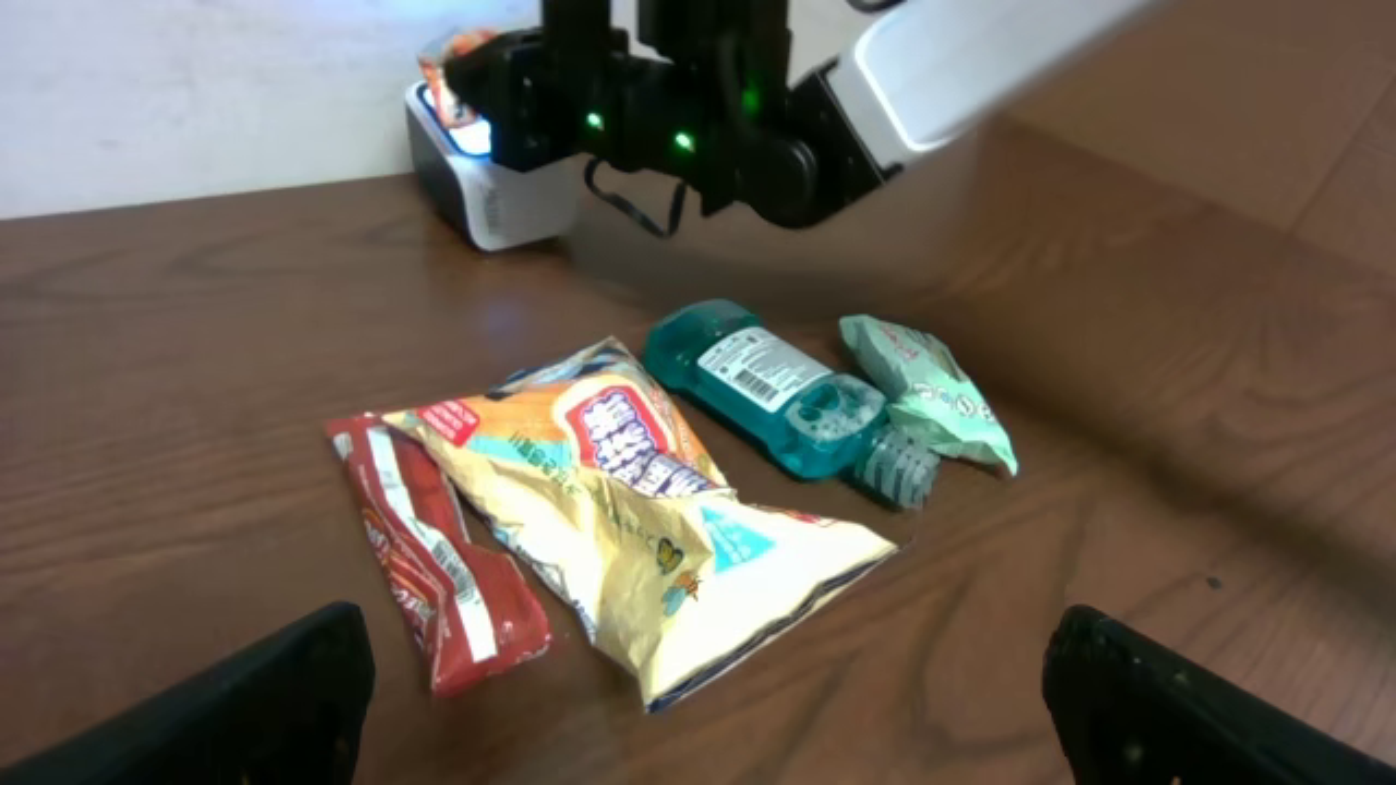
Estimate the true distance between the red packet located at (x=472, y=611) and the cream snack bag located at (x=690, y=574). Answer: Just about 8.3 centimetres.
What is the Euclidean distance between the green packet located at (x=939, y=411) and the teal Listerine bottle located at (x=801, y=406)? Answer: That's roughly 7.6 centimetres.
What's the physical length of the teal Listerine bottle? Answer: Around 17.3 centimetres long.
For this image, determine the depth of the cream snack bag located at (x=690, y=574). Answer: Close to 24.2 centimetres.
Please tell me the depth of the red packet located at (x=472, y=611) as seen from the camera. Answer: Somewhere near 25.7 centimetres.
